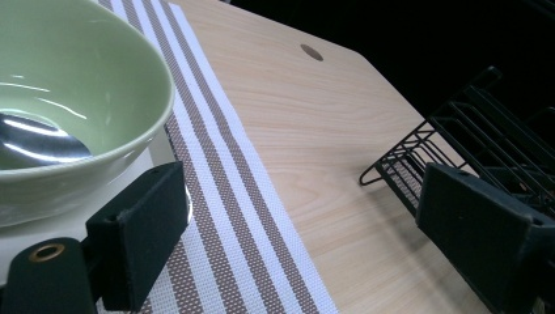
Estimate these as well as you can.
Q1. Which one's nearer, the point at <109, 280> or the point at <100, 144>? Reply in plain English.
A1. It looks like the point at <109, 280> is nearer.

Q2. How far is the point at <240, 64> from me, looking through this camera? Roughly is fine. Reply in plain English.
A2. I'd say 33 centimeters.

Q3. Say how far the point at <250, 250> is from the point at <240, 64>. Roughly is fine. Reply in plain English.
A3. I get 23 centimeters.

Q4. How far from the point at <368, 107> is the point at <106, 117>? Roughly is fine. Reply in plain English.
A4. Straight line: 40 centimeters.

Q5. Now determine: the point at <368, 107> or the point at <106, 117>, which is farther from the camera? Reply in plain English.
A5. The point at <368, 107> is more distant.

